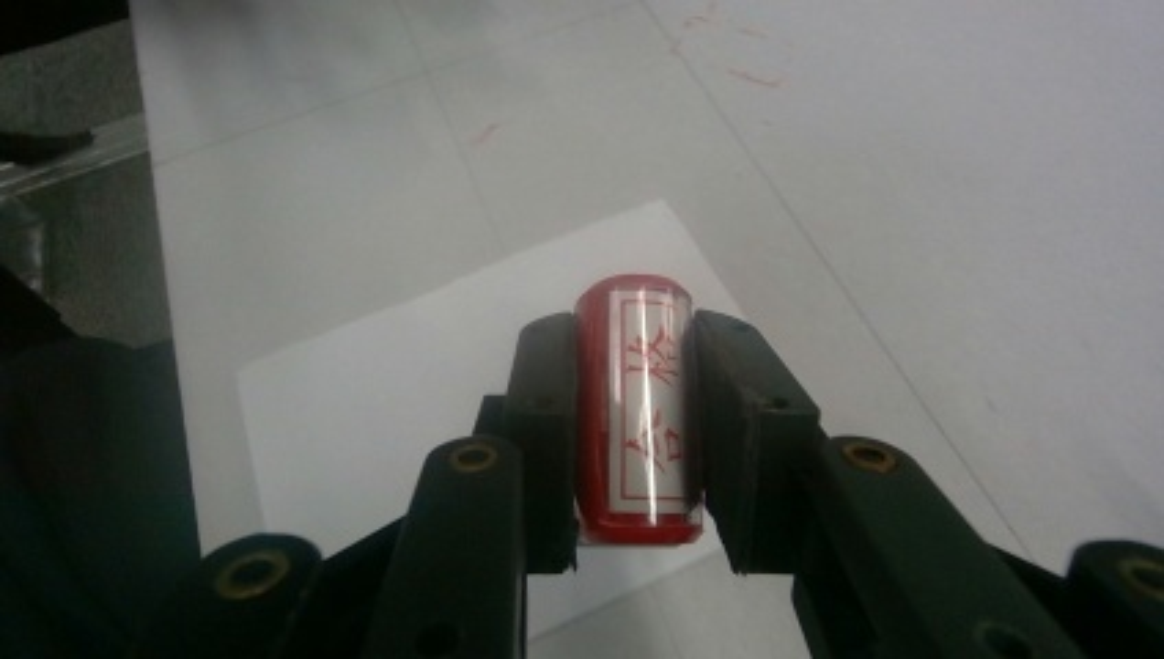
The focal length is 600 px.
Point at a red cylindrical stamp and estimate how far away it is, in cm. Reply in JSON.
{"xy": [635, 432], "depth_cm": 8.7}
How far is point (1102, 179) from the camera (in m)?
0.195
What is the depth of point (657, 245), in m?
0.192
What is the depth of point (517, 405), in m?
0.076
